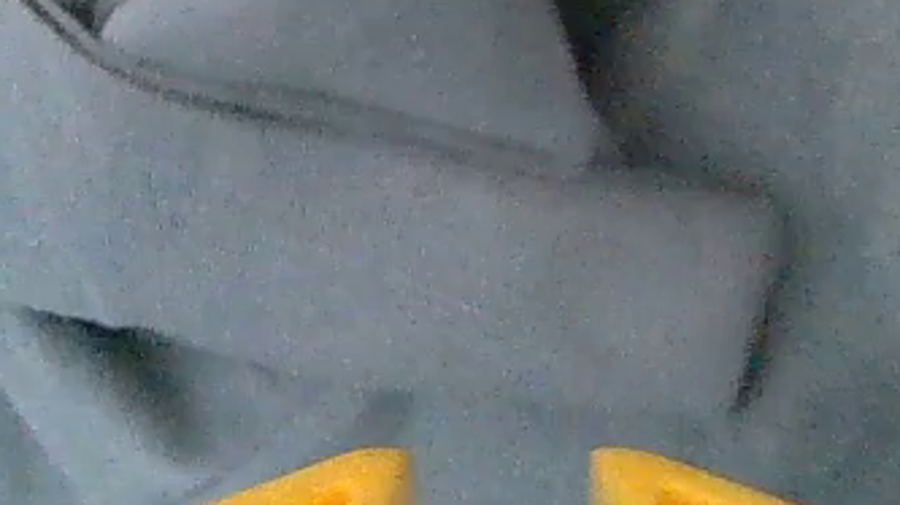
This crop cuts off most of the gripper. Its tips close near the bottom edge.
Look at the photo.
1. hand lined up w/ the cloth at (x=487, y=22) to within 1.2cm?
nope
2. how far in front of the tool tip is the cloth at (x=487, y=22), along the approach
Still 5.3cm.
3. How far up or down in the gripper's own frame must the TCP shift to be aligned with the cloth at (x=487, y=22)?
The gripper should go 2.4cm up.
